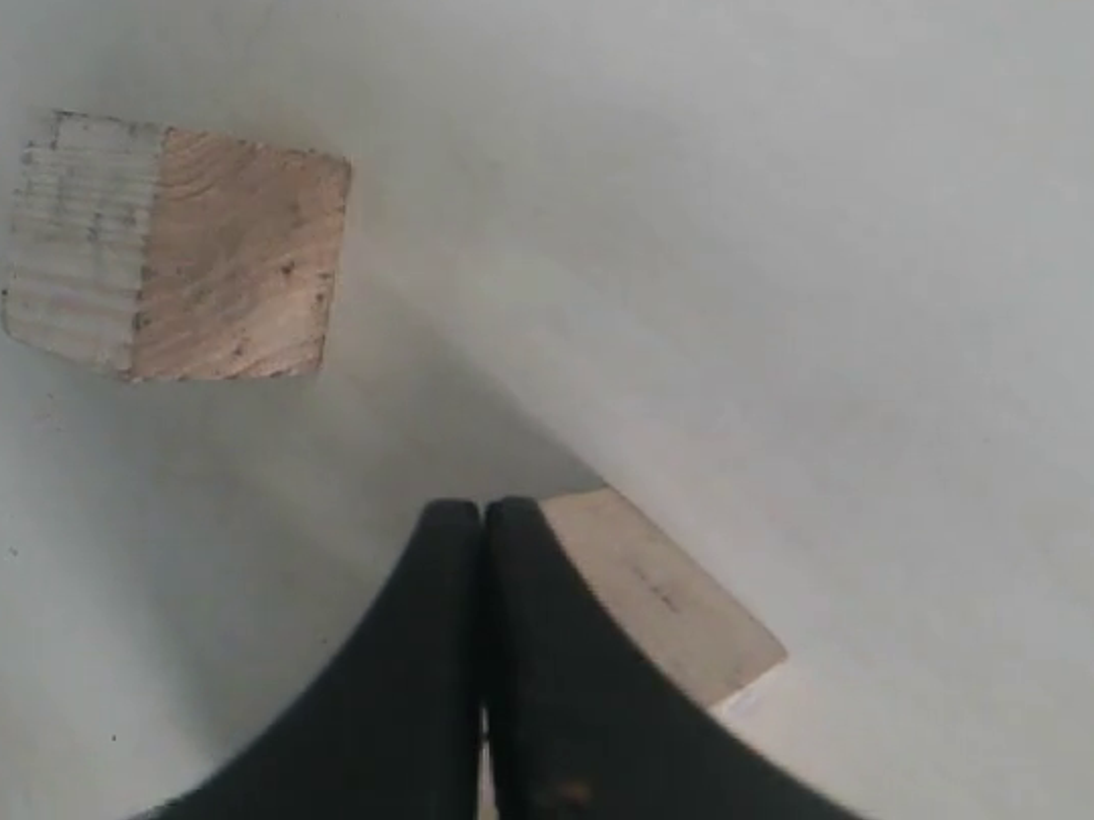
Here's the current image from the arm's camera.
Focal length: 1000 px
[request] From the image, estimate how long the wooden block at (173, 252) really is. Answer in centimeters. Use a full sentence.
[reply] Based on the photo, the length of the wooden block at (173, 252) is estimated at 7.0 cm.
